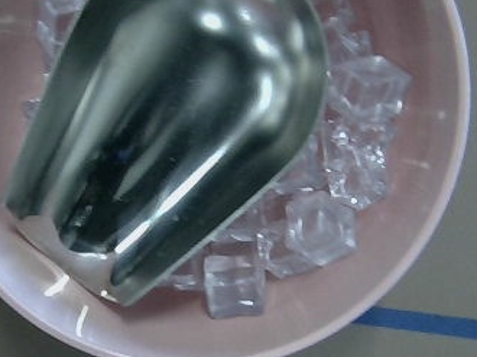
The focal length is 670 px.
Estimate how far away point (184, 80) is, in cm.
25.1
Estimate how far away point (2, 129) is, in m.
0.298
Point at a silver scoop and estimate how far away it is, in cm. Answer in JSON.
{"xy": [184, 100], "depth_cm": 25.4}
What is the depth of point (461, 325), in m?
0.333
